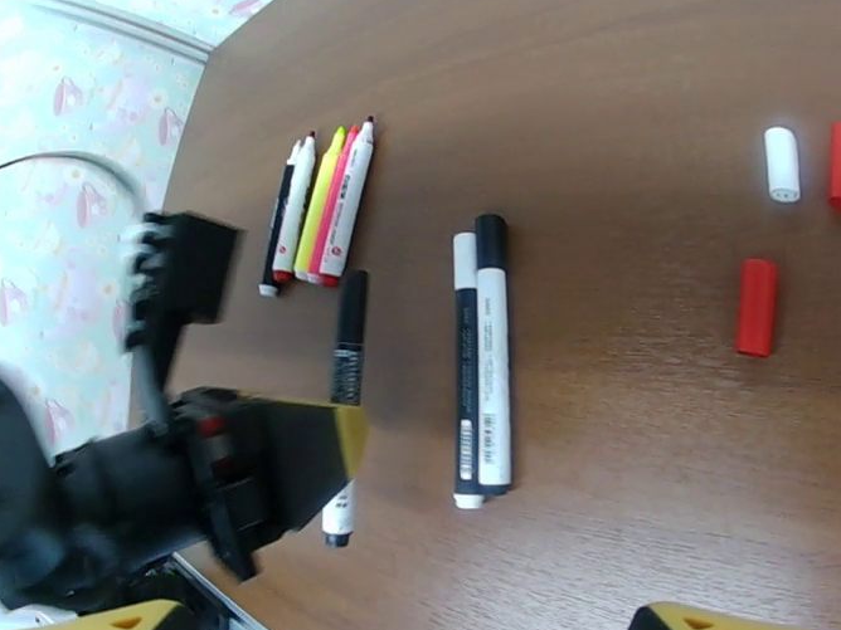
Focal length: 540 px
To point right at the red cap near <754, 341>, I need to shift thirteen centimetres right and one centimetre up.
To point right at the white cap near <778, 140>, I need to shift fifteen centimetres right and nine centimetres up.
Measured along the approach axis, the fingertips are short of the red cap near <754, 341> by eleven centimetres.
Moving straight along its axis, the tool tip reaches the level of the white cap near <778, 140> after fourteen centimetres.
